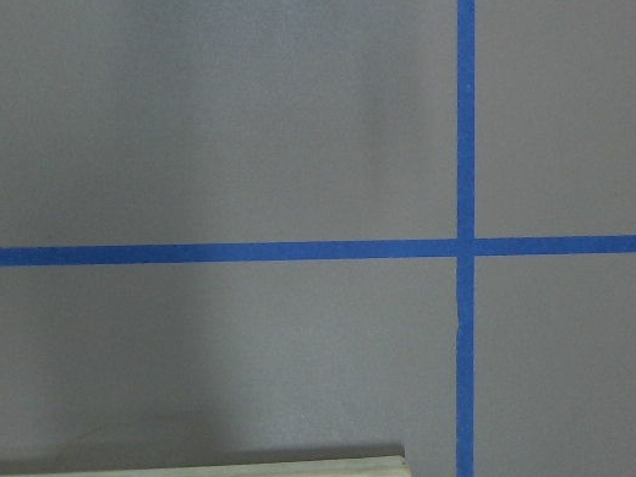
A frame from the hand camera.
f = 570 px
The point at 599,311 lies at roughly 12.9 inches from the camera.
Measured point to point, the point at 395,425 and the point at 164,429 are 5.0 inches apart.
In this image, the depth of the point at 143,253 is roughly 12.0 inches.
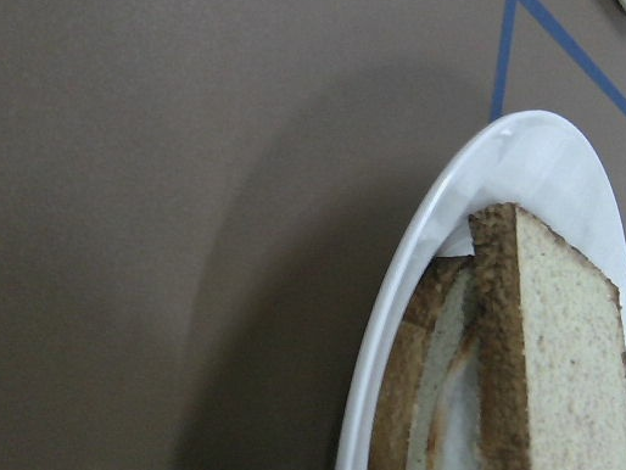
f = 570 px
The point at 27,21 lies at roughly 4.3 inches from the camera.
Measured point to point, the point at 27,21 and the point at 383,306 are 4.1 inches apart.
In this image, the depth of the point at 246,342 is roughly 6.0 inches.
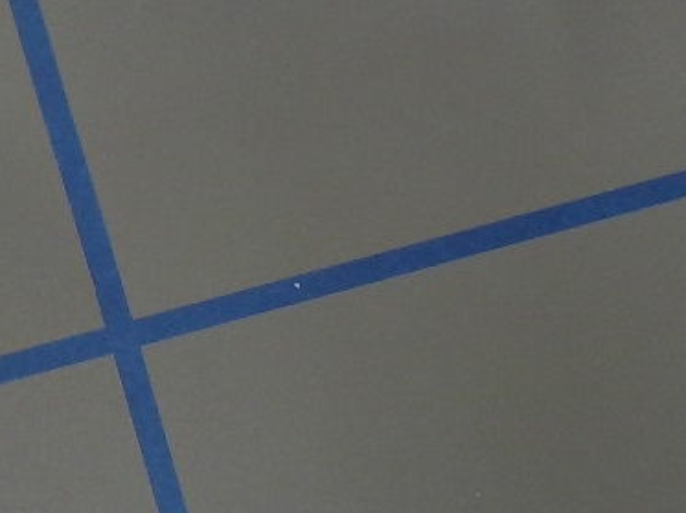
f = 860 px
The point at 576,19 lies at roughly 12.3 inches from the camera.
Measured point to point, the point at 409,166 and the point at 576,19 are 3.3 inches apart.
In this image, the depth of the point at 444,72 is roughly 12.5 inches.
